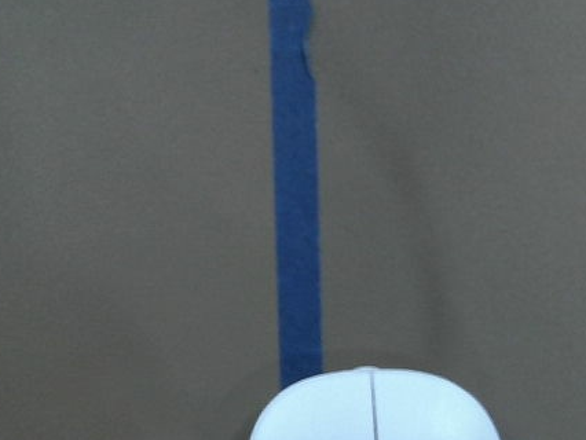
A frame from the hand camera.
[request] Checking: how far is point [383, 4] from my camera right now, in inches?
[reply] 5.8
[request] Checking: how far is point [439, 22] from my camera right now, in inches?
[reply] 5.8
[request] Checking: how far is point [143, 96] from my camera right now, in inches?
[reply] 5.9
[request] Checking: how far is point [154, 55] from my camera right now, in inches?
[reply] 5.9
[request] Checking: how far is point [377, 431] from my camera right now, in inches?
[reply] 4.8
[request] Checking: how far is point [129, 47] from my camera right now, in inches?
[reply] 5.9
